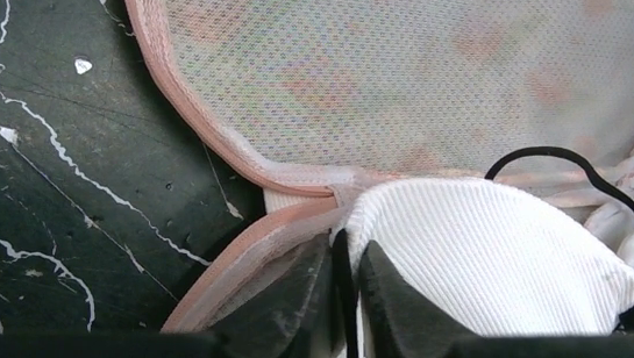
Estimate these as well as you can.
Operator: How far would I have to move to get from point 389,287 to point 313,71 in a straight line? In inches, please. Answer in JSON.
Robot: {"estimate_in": 4.1}
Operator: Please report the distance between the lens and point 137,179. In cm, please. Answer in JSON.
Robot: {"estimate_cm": 15.3}
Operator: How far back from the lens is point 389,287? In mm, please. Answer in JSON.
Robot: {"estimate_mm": 99}
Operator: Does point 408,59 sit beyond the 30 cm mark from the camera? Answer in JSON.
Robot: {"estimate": false}
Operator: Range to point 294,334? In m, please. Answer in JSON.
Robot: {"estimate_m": 0.076}
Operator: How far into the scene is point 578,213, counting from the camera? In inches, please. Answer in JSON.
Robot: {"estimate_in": 9.0}
